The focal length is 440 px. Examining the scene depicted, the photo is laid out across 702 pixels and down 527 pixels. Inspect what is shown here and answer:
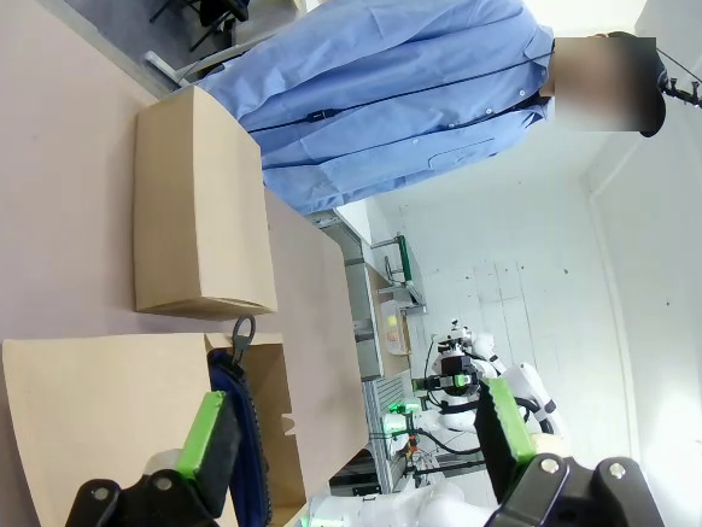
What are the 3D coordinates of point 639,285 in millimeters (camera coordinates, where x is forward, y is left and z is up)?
(3046, -2366, -163)

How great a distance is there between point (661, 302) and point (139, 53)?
3.680m

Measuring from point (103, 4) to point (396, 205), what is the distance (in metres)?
3.106

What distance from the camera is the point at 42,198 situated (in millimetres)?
311

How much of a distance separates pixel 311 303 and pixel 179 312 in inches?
19.64

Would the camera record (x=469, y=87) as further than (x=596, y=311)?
No

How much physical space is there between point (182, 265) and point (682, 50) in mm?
2972

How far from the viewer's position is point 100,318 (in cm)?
36.1

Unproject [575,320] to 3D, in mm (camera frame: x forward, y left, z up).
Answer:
(3488, -1980, -489)

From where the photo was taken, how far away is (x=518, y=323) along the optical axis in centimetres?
358.9

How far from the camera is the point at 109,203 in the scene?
39.9 centimetres

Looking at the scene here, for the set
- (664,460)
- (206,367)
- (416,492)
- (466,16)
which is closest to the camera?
(206,367)

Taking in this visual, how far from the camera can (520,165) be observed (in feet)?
11.735

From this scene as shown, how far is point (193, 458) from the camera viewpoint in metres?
0.099

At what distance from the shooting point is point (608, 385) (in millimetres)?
3288

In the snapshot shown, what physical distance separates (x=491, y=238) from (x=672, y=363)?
6.315ft

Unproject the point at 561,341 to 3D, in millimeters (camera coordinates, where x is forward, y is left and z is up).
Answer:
(3477, -1835, -674)

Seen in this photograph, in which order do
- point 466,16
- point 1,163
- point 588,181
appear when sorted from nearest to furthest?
point 1,163 < point 466,16 < point 588,181

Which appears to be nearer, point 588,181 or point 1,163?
point 1,163

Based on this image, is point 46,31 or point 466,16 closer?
point 46,31

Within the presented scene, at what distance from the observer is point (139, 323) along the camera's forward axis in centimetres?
41.5

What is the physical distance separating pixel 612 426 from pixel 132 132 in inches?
159.79

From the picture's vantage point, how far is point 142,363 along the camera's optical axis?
0.313 meters
